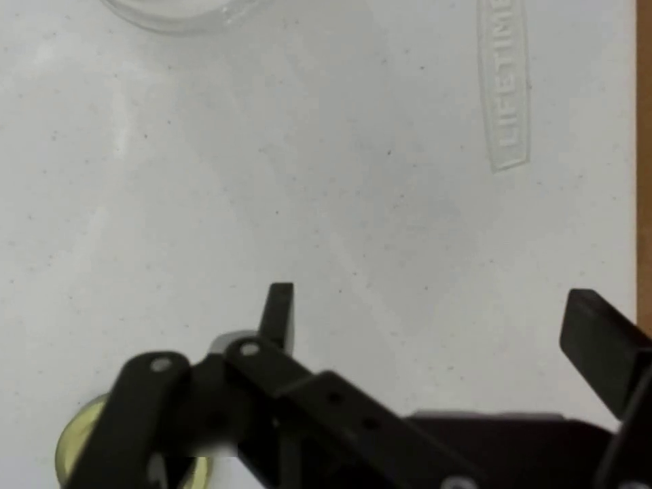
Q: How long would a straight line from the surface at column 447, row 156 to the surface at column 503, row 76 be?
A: 37 mm
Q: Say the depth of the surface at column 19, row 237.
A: 204 mm
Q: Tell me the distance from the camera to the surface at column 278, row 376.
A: 104 mm
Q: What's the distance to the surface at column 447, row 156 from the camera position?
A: 198 mm
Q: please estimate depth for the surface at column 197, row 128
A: 195 mm
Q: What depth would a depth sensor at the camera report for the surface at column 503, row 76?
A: 191 mm
